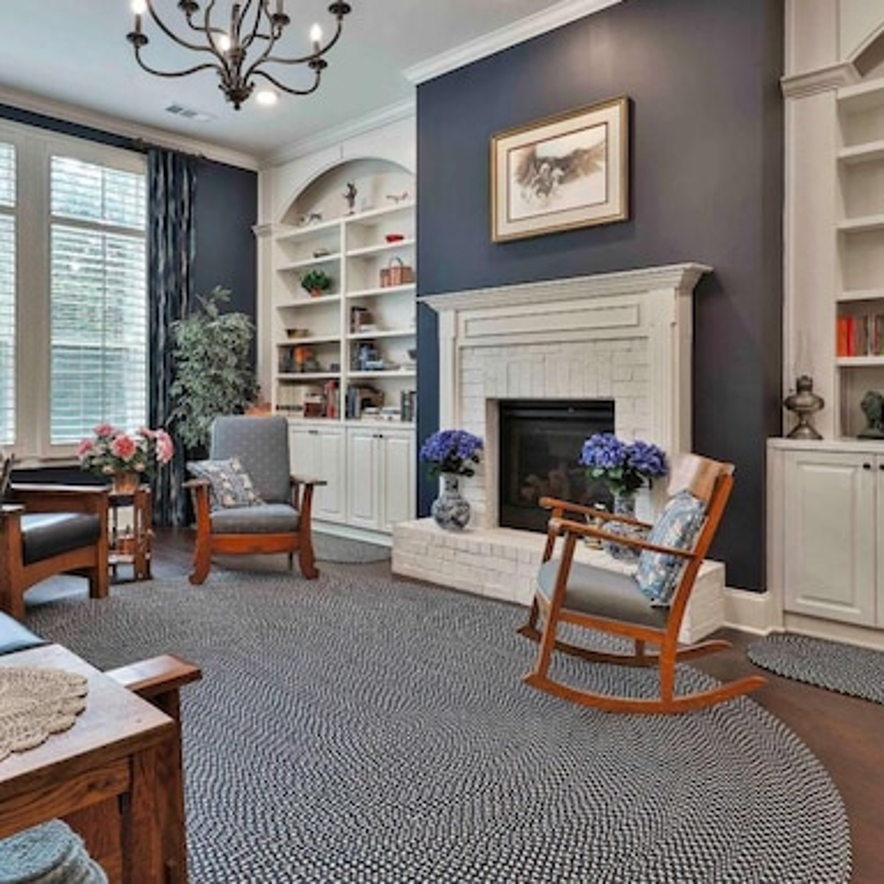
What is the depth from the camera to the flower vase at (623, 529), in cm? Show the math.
Edge pixels: (622, 491), (620, 561)
Real span across the view ≈ 34.8 cm
Apparent span = √((622 − 620)² + (561 − 491)²) = 70 px
Focal length ≈ 730 px
Distance = focal length × real span ÷ apparent span = 730 × 34.8 ÷ 70 = 362.9 cm
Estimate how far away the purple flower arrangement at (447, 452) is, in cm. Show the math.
Edge pixels: (419, 452), (483, 452)
Real span across the view ≈ 37.8 cm
Apparent span = 483 − 419 = 64 px
Distance = focal length × real span ÷ apparent span = 730 × 37.8 ÷ 64 = 431.2 cm
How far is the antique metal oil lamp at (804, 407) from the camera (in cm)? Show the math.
Edge pixels: (804, 374), (804, 439)
Real span across the view ≈ 30.9 cm
Apparent span = 439 − 374 = 65 px
Distance = focal length × real span ÷ apparent span = 730 × 30.9 ÷ 65 = 347.0 cm
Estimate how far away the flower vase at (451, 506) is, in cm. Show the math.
Edge pixels: (451, 473), (451, 531)
Real span across the view ≈ 34.0 cm
Apparent span = 531 − 473 = 58 px
Distance = focal length × real span ÷ apparent span = 730 × 34.0 ÷ 58 = 427.9 cm
